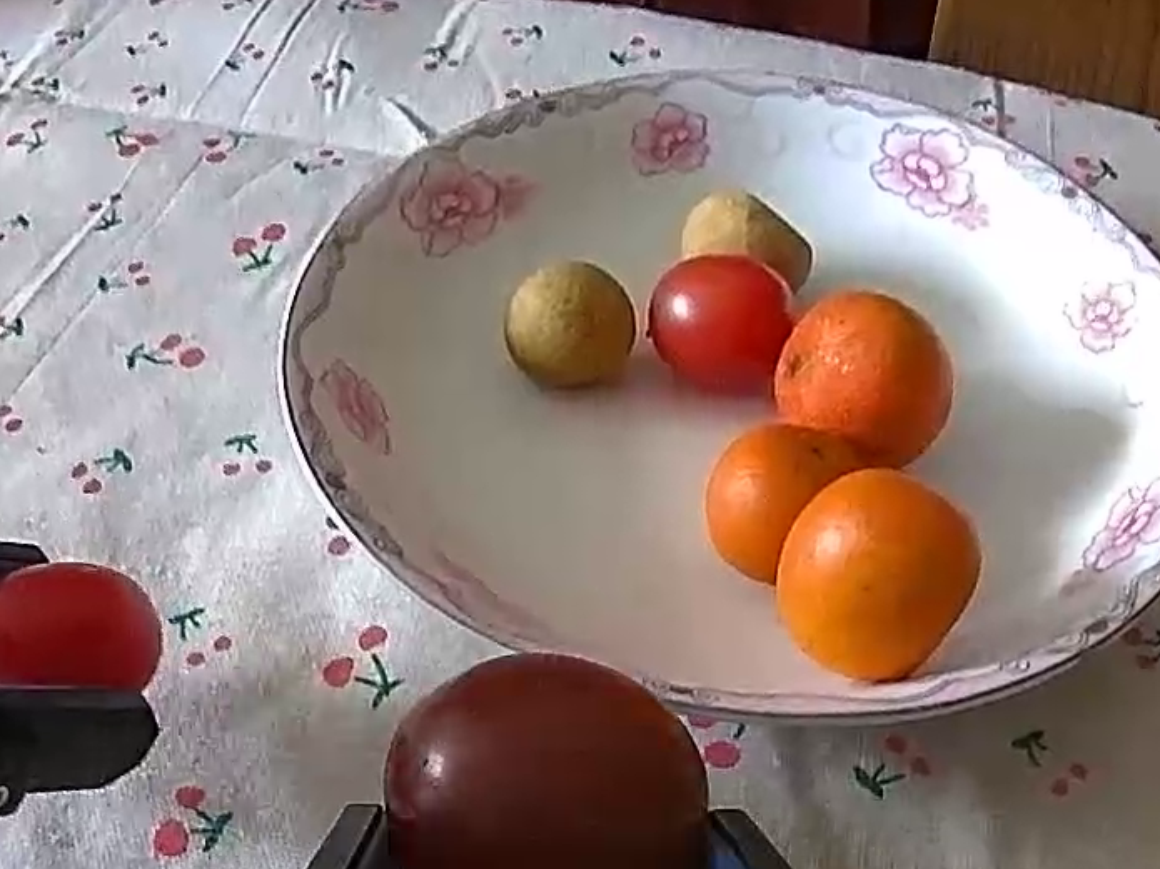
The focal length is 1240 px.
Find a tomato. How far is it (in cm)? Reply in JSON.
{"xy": [721, 314], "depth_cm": 24.1}
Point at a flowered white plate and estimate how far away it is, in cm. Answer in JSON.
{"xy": [546, 516], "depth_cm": 23.6}
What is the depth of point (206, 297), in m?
0.291
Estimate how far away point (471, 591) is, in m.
0.204
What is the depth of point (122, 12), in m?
0.377
